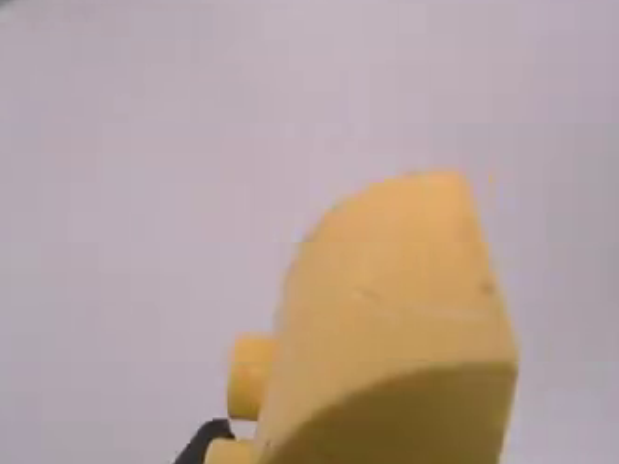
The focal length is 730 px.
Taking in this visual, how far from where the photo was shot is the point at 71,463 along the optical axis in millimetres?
290

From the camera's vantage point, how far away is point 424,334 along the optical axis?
2.48 inches

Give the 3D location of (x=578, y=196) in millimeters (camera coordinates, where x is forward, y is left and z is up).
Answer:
(322, -121, 16)

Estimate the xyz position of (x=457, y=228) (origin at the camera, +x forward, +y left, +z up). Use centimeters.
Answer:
(7.2, -1.5, 0.0)

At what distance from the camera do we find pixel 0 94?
1.182ft

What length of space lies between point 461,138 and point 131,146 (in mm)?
155

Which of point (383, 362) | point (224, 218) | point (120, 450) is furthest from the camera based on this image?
point (224, 218)

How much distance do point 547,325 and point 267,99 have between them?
16.4 cm

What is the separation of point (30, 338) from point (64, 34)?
160mm

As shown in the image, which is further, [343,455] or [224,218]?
[224,218]

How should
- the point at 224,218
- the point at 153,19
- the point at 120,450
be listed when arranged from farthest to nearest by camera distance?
the point at 153,19, the point at 224,218, the point at 120,450

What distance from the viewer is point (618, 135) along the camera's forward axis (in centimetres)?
33.3

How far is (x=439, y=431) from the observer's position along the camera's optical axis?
0.206 feet

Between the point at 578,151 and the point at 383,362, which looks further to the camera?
the point at 578,151

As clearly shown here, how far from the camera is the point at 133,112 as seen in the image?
0.352 m

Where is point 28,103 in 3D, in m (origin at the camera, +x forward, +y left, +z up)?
(0.357, 0.138, 0.064)

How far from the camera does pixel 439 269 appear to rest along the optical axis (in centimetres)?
6.8

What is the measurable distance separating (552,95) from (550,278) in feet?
0.305

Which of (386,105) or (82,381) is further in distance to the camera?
(386,105)

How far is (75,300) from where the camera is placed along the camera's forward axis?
31.6 centimetres

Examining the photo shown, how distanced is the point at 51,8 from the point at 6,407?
0.206m

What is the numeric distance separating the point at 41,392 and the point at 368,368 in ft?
0.884

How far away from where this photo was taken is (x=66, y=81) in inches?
14.23
